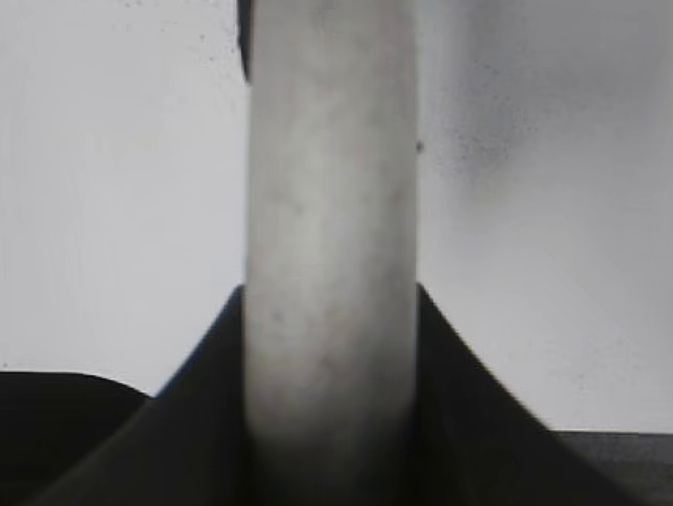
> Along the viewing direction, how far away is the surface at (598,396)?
Close to 30.4cm.
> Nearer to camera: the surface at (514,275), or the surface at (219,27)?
The surface at (219,27), it seems.
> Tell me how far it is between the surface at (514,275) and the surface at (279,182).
Close to 20.5cm.
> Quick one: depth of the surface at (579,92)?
Maybe 23.6cm.
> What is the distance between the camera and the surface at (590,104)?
I'd say 23.8cm.
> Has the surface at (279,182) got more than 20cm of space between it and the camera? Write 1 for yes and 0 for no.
0
